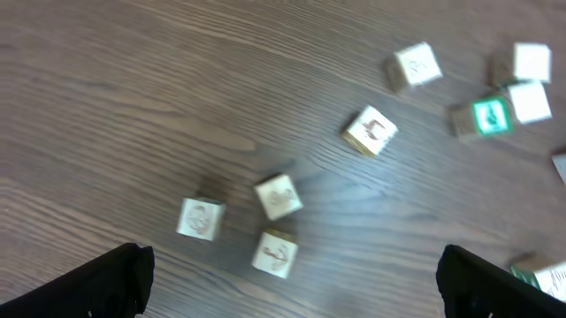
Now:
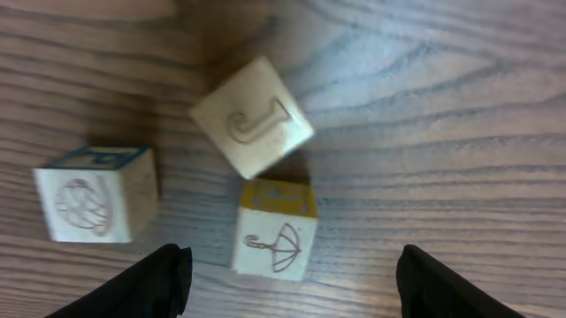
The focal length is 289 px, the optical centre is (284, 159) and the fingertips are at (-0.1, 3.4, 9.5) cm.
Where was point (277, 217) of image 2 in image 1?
[280, 240]
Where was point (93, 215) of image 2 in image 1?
[200, 223]
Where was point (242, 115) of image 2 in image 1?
[275, 193]
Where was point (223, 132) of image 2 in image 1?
[266, 198]
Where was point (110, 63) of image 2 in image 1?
[221, 163]
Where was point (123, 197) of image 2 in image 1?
[217, 218]
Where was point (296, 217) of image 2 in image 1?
[288, 242]
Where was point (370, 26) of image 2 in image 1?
[333, 171]
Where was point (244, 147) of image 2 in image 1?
[273, 206]
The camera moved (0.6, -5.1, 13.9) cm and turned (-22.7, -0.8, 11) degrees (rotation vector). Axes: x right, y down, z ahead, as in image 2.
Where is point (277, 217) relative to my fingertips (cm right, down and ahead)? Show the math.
Match in image 1: (280, 240)
Lens distortion: small
Without the rotation = (280, 240) rotated by (22.7, 0.8, -11) degrees = (288, 123)
Shift in y = 123 - 217 = -94 px
Pixels from centre = 123 - 159 = -36 px
Depth = (focal length * move down - pixels from centre * move ahead) / shift = (289 * (-5.1) - (-36) * 13.9) / (-94) = (-1473.9 - (-500.4)) / (-94) = -973.5 / (-94) = 10.4 cm
Right of the camera = (x - centre x) * depth / focal length = (277 - 284) * 10.4 / 289 = -0.3 cm
Down from the camera = (y - centre y) * depth / focal length = (217 - 159) * 10.4 / 289 = 2.1 cm
From the fingertips = (right, down, depth) - fingertips = (-0.3, 2.1, 10.4) - (-0.1, 3.4, 9.5) = (-0.2, -1.3, 0.9) cm
Between the fingers? maybe
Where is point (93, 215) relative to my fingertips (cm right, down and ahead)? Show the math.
Match in image 1: (200, 223)
Lens distortion: small
Without the rotation = (200, 223) rotated by (22.7, 0.8, -11) degrees = (208, 122)
Shift in x = 208 - 93 = 115 px
Pixels from centre = 208 - 284 = -76 px
Depth = (focal length * move right - pixels from centre * move ahead) / shift = (289 * 0.6 - (-76) * 13.9) / 115 = (173.4 - (-1056.4)) / 115 = 1229.8 / 115 = 10.7 cm
Right of the camera = (x - centre x) * depth / focal length = (93 - 284) * 10.7 / 289 = -7.1 cm
Down from the camera = (y - centre y) * depth / focal length = (215 - 159) * 10.7 / 289 = 2.1 cm
From the fingertips = (right, down, depth) - fingertips = (-7.1, 2.1, 10.7) - (-0.1, 3.4, 9.5) = (-7.0, -1.3, 1.2) cm
Between the fingers? no
